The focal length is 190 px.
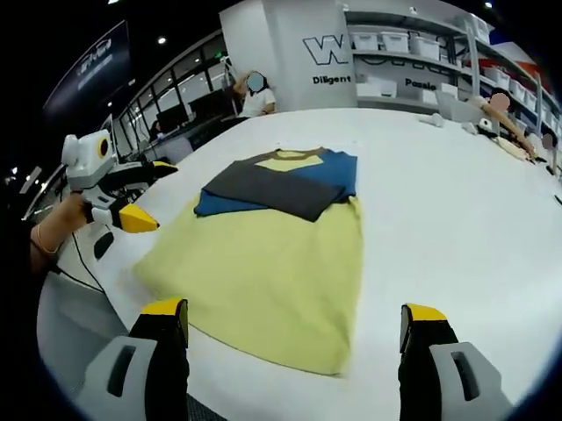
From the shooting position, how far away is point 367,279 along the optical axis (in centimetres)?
18.3

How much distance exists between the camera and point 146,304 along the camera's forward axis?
0.648ft

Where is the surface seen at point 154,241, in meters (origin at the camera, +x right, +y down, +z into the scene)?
(-0.281, 0.046, 0.306)

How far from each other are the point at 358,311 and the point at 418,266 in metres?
0.09

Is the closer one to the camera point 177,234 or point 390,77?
point 177,234

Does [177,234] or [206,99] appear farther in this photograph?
[206,99]

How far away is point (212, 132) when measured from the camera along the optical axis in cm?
204.7

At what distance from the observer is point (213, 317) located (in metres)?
0.18

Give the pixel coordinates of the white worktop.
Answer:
(457, 202)

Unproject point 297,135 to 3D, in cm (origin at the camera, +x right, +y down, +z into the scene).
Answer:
(2.0, -28.2, 57.7)

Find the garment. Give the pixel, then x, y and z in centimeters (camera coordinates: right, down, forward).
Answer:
(264, 250), at (-3.5, 4.1, 24.1)

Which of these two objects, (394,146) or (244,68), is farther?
(244,68)

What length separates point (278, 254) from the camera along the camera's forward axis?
0.23 m

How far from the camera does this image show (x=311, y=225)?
10.12 inches

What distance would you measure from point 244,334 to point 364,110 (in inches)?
39.92

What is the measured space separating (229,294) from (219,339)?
0.192 ft

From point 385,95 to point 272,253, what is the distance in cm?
228.0

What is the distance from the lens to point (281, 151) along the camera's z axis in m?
0.47

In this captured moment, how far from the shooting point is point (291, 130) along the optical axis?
25.49 inches
